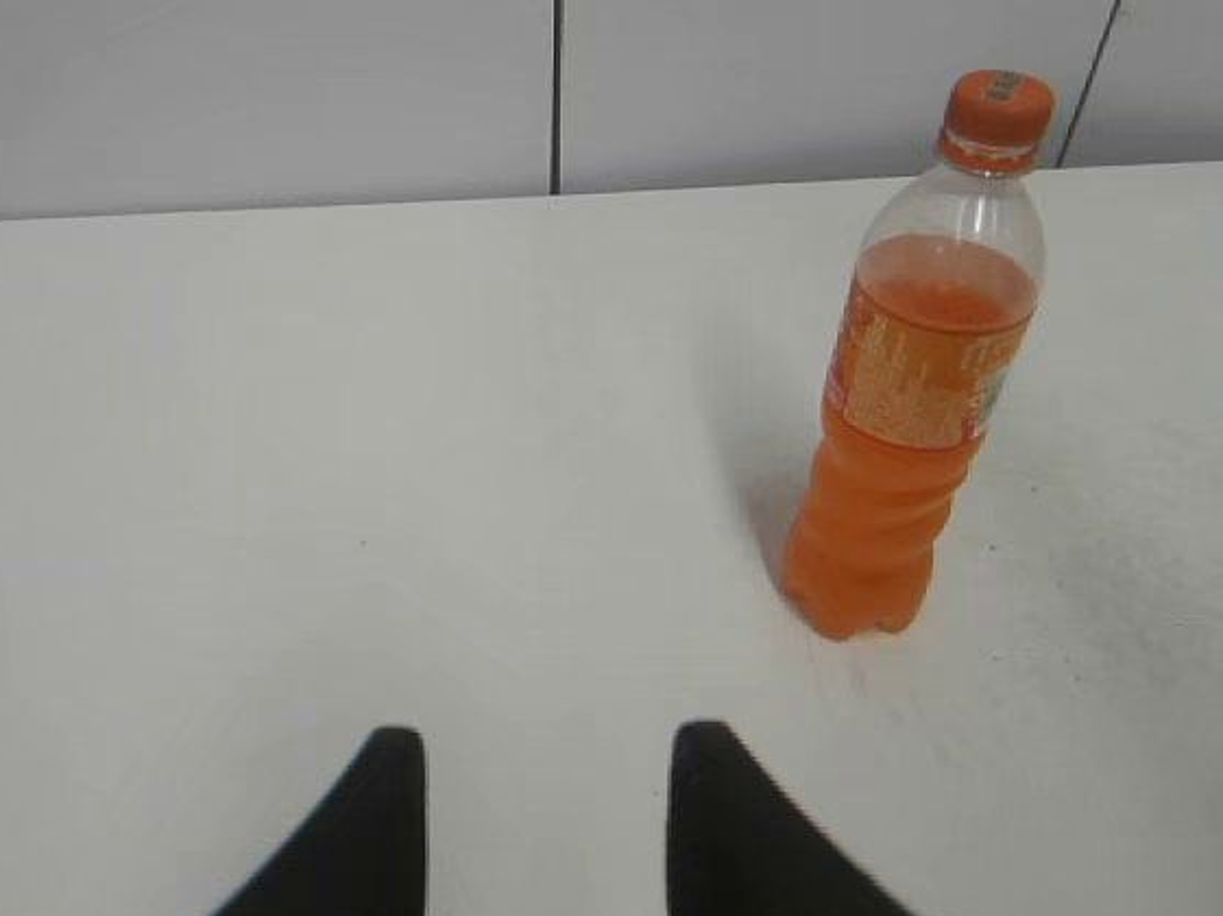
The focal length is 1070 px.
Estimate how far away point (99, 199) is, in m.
0.728
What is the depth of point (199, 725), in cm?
42.8
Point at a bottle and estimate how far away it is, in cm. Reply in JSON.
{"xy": [907, 417], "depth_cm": 38.2}
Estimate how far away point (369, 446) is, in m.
0.552
